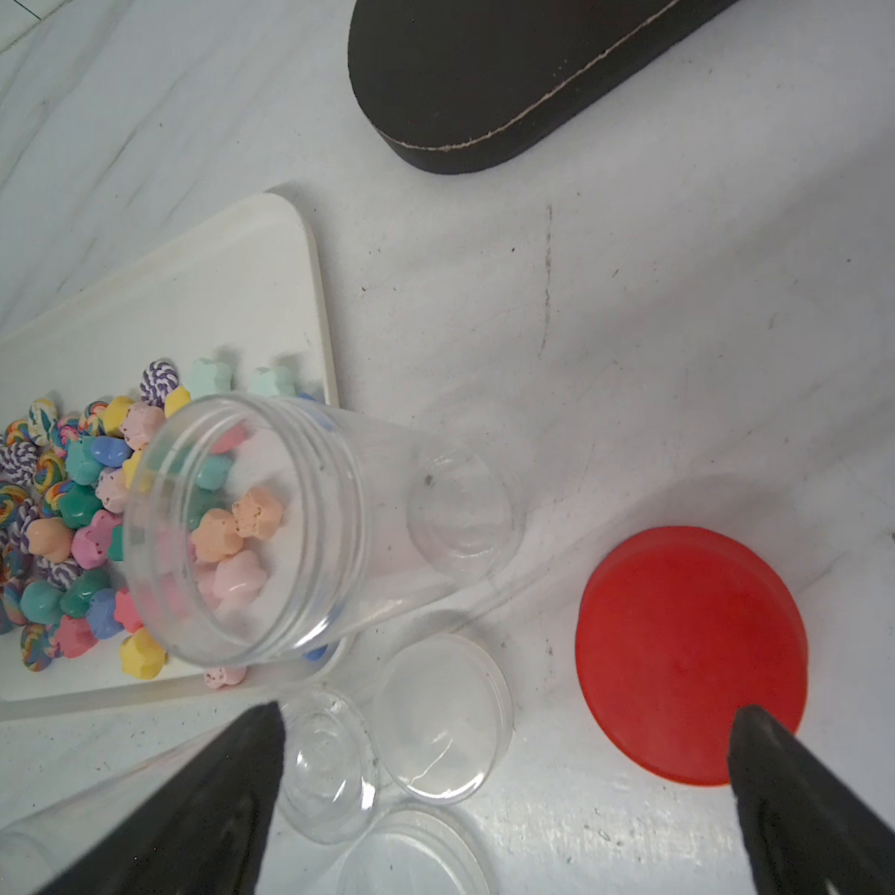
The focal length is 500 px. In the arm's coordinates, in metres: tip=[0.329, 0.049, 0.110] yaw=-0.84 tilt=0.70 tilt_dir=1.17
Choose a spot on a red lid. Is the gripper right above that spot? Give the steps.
Red lid: pixel (691, 641)
Going straight down, the gripper lands at: (582, 652)
Offset right in the picture ≈ 0.033 m
Offset up in the picture ≈ 0.005 m
Picture right, in the arm's axes = (cos(yaw), sin(yaw)) = (cos(-0.84), sin(-0.84)) = (0.667, -0.745)
Picture up, in the arm's axes = (-sin(yaw), cos(yaw)) = (0.745, 0.667)
Move = offset right × picture right + offset up × picture up = 0.033 × (0.667, -0.745) + 0.005 × (0.745, 0.667) = (0.026, -0.021) m
Target = tip + move = (0.329, 0.049) + (0.026, -0.021) = (0.355, 0.028) m
Distance to move = √(0.026² + (-0.021)²) = 0.033 m
Lined up (within 0.02 m)? 0.033 ≥ 0.02, so no
